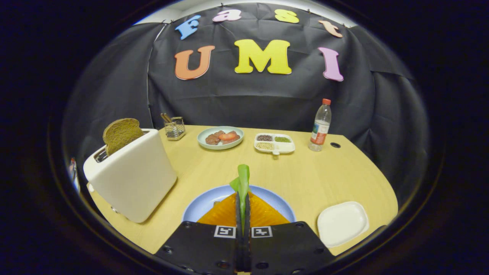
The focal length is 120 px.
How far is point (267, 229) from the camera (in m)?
0.060
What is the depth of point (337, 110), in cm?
66.7
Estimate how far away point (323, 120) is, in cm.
39.4
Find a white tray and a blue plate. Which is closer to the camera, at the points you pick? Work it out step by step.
White tray: pixel (282, 147), depth ≈ 46.2 cm
Blue plate: pixel (201, 204), depth ≈ 20.3 cm
Depths: 20.3 < 46.2
Closer to the camera: blue plate
